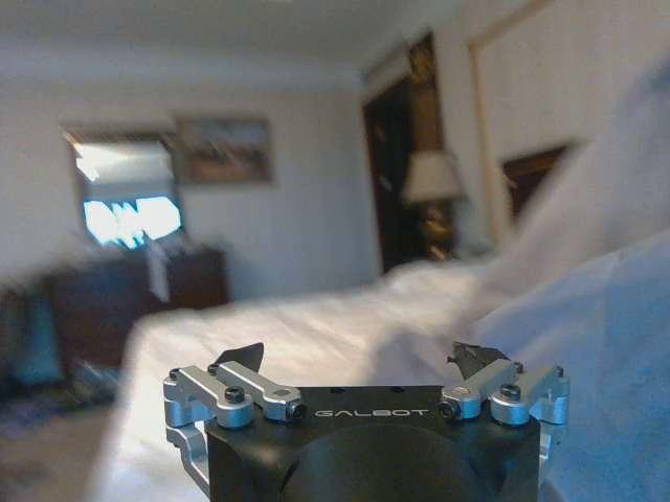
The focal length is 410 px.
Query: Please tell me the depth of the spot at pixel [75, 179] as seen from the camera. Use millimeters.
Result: 3086 millimeters.
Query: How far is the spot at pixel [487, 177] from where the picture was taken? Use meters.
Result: 2.706 meters.
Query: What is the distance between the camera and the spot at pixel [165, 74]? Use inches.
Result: 132.5 inches.
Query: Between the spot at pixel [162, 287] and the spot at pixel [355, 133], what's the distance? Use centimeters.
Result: 234.9 centimeters.
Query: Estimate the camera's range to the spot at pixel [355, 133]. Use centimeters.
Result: 409.3 centimeters.
